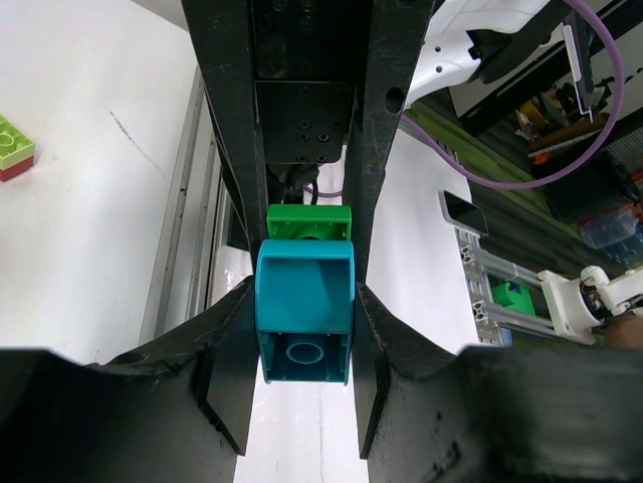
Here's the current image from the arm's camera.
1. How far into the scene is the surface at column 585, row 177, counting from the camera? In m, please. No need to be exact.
3.7
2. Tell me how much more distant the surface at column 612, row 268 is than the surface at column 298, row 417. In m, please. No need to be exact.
3.8
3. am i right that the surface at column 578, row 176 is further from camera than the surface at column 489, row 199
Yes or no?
Yes.
